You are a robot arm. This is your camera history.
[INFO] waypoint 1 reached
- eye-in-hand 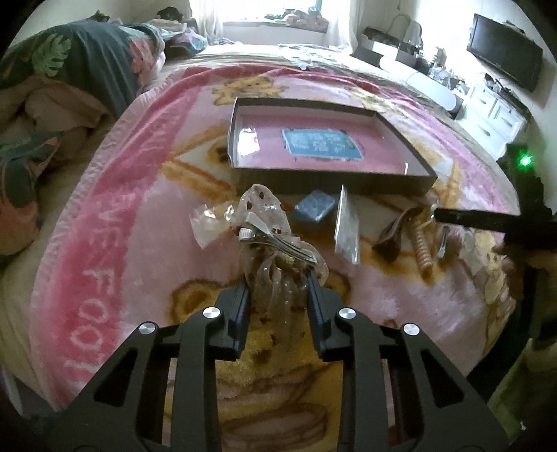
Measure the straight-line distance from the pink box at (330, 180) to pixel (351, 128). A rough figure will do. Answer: 221 mm
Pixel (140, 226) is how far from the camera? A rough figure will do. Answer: 203 mm
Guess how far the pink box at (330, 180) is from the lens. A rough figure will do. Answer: 236 mm
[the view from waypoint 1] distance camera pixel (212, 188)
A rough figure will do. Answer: 248 mm
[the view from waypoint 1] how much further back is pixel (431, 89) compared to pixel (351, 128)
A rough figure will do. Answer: 859 mm
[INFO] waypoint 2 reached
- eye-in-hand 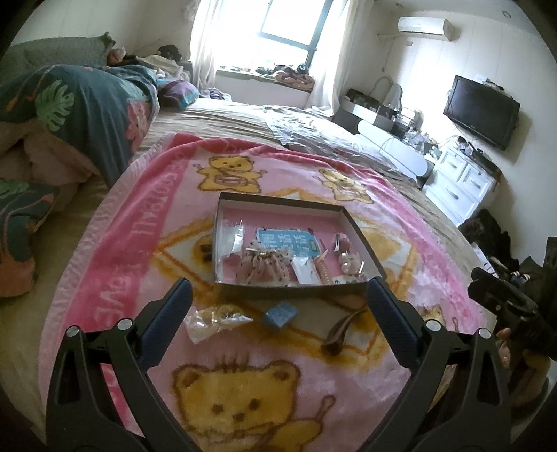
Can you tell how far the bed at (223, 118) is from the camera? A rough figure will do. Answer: 1027 mm
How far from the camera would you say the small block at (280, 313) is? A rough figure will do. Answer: 266 mm
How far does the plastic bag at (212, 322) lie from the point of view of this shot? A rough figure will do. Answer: 240 mm
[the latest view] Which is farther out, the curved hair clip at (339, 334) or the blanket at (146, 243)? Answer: the blanket
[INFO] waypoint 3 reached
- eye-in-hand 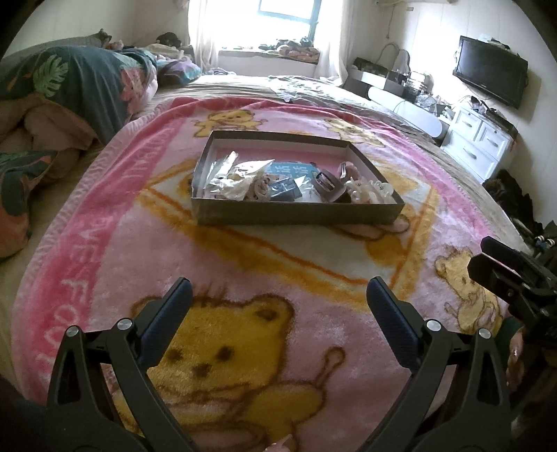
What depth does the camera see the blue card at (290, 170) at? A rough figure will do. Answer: 366 mm
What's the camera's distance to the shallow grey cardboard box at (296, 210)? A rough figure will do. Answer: 256 mm
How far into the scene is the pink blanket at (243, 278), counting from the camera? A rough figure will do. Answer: 206 mm
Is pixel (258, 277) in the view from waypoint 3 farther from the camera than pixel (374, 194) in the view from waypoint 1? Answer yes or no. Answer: no
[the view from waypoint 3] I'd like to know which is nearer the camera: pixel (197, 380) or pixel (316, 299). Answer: pixel (197, 380)
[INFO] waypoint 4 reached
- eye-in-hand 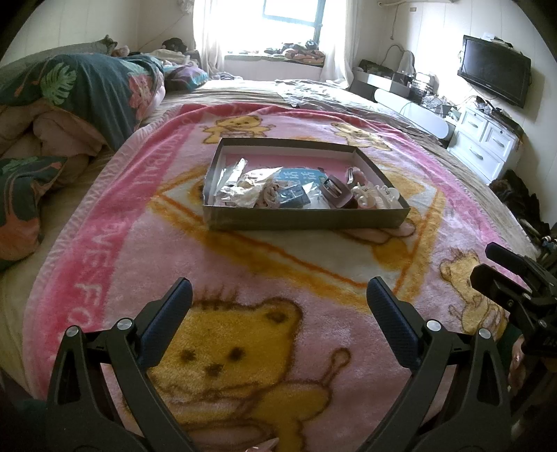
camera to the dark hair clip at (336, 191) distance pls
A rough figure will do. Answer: 306 mm
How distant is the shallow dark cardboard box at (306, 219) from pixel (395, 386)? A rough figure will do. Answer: 222 mm
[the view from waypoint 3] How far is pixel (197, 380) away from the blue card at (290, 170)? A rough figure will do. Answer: 332 mm
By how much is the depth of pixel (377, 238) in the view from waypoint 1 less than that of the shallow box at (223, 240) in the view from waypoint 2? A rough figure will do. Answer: 153 mm
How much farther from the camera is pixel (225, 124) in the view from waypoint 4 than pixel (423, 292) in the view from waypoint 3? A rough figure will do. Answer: 346 mm
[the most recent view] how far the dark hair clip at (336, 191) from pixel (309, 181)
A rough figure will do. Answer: 75 mm
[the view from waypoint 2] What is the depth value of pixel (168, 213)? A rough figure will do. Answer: 399 mm
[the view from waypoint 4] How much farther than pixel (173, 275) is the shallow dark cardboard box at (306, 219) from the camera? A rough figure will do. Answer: 60 mm
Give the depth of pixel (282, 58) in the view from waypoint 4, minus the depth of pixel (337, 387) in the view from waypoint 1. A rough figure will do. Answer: 2065 mm
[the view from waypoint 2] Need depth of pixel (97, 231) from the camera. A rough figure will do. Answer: 296 mm
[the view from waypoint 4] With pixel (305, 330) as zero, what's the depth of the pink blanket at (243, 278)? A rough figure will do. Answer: 41 mm
